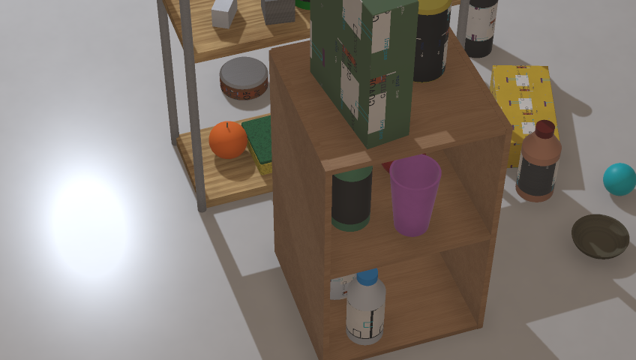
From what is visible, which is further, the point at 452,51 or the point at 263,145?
the point at 263,145

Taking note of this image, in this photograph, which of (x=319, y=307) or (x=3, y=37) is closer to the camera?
(x=319, y=307)

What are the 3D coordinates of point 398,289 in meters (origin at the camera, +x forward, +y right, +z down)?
(2.028, 0.123, 0.167)

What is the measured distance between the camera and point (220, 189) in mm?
2160

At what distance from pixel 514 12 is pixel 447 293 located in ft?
2.326

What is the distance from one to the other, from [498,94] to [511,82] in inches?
1.64

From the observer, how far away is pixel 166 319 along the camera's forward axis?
1.997 metres

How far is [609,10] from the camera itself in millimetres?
2512

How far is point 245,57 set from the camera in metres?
2.361

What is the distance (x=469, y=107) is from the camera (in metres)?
1.719

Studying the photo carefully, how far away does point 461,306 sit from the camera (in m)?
2.006

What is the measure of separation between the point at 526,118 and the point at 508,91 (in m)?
0.070

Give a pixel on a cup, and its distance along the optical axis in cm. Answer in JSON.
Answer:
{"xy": [414, 193], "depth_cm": 175.7}

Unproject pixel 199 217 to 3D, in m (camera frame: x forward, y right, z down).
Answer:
(2.142, -0.190, 0.060)

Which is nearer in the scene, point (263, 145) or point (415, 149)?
point (415, 149)

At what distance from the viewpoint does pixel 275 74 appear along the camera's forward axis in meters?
1.788

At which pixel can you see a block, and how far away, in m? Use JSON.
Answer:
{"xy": [223, 13], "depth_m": 1.942}

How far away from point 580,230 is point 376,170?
0.394 meters

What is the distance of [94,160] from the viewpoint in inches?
87.83
